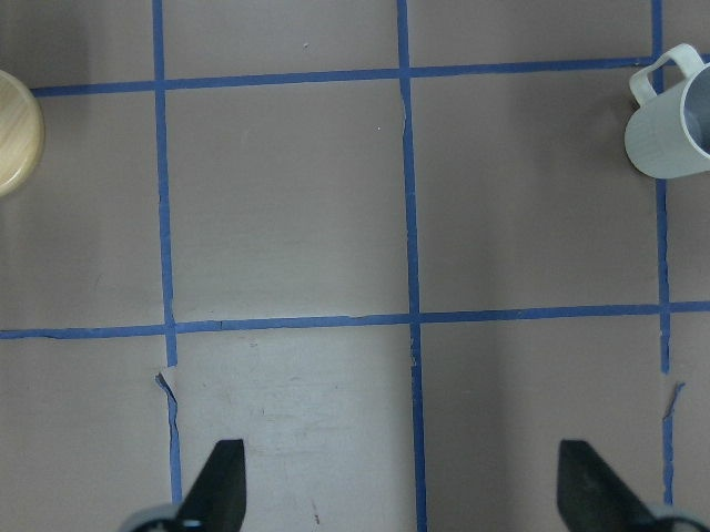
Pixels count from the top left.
How far is the cup at column 667, row 139 beyond where the jaws currently end, along the gripper axis? Answer in m. Digits only. -> 0.280
What left-right shift would put the TCP in line with the cup at column 667, row 139? Answer in m. Digits only. Use signs: + is right. -> 0.240
Please tell me if, in the camera image, the end effector must shift up or down to be aimed at the cup at column 667, row 139. -> up
